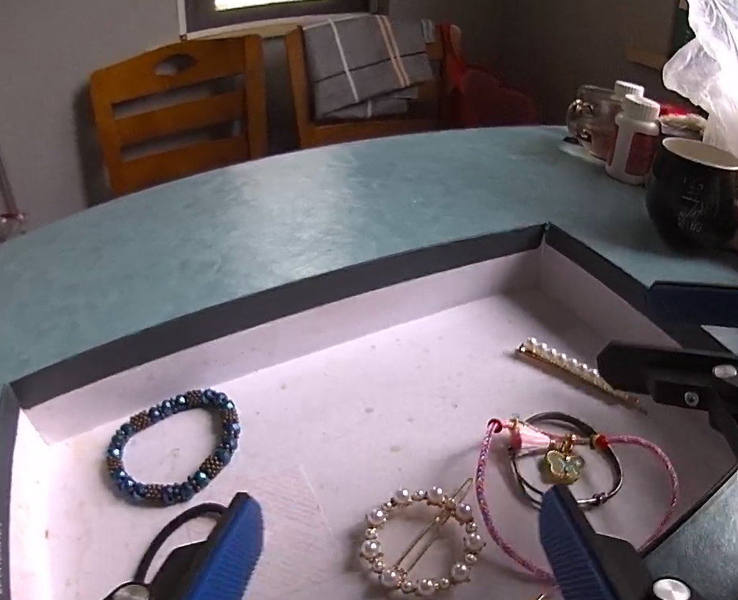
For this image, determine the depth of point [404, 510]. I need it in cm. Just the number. 15.9
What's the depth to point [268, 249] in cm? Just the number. 33.7
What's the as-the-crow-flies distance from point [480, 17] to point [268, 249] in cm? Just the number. 127.9
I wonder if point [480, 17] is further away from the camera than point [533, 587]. Yes.
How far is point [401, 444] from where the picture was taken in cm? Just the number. 18.5
